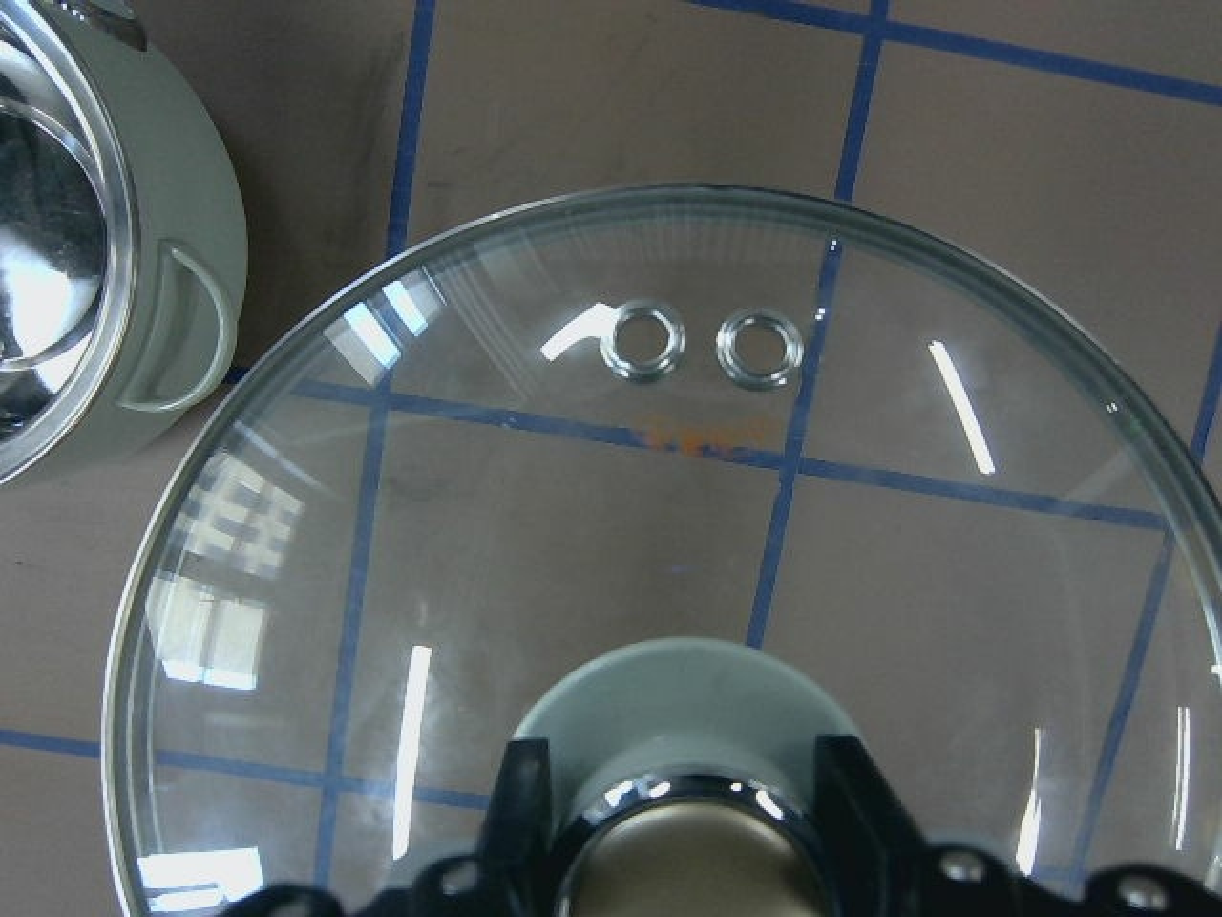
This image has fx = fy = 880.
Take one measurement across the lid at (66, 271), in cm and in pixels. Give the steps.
True size ≈ 14.9 cm
Opposite edges: (66, 42), (66, 430)
Size in pixels = 430 − 42 = 388 px
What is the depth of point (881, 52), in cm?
46.7
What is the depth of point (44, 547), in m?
0.502
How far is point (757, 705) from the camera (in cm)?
14.4
